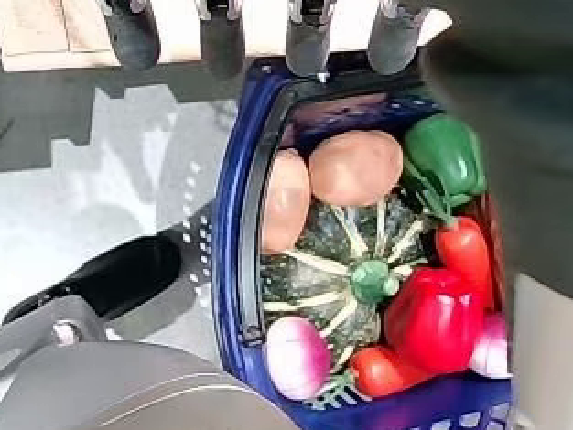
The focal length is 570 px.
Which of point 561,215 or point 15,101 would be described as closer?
point 561,215

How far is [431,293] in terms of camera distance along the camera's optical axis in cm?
48.9

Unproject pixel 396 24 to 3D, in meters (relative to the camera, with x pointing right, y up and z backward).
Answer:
(0.029, 0.050, -0.150)

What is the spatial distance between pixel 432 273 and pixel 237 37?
1.229ft

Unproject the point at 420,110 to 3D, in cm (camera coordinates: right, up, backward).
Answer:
(10.9, 8.6, -47.1)

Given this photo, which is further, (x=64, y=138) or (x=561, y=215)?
(x=64, y=138)

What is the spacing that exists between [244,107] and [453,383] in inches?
13.03

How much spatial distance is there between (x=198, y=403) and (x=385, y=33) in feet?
0.393

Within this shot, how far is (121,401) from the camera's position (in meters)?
0.185

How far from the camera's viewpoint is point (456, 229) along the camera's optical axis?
49.9cm

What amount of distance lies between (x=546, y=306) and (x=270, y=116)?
0.889 feet

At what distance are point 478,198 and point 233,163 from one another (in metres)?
0.266

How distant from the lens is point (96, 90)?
2.074 feet

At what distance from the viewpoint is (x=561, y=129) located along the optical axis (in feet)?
0.166

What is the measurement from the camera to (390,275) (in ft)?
1.702

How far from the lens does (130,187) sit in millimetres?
645

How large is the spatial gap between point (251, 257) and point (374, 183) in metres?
0.179

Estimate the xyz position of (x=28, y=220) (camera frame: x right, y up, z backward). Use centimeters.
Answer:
(-28.4, -0.6, -62.3)

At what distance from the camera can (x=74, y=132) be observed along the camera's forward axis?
62.9 cm

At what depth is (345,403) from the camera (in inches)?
19.51
